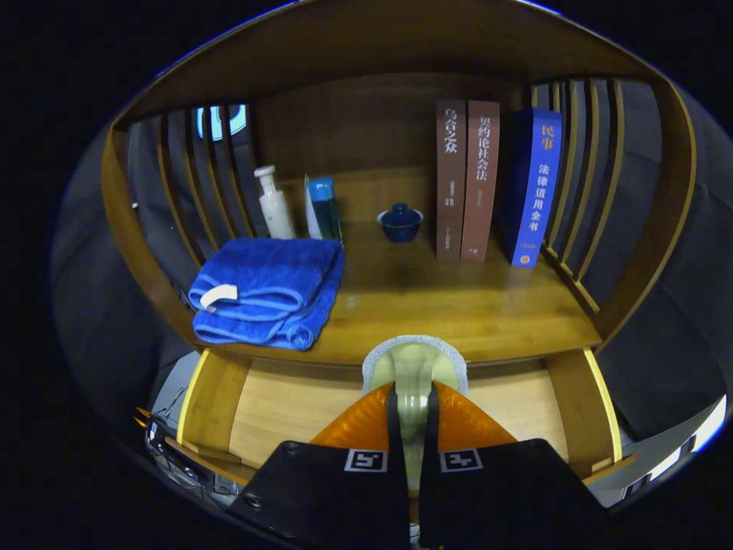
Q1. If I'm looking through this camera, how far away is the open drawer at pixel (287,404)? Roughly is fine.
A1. 312 mm or so.

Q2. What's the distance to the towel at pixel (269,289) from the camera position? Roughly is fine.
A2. 258 mm or so.

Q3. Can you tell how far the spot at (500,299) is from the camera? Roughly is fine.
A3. Depth: 272 mm.

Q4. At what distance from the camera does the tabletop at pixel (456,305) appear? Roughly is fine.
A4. The camera is 278 mm from the tabletop at pixel (456,305).

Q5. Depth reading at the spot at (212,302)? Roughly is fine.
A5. Close to 261 mm.

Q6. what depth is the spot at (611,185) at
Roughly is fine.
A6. About 148 mm from the camera.

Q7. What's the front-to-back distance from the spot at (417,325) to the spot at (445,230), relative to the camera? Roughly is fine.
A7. It's 64 mm farther away.

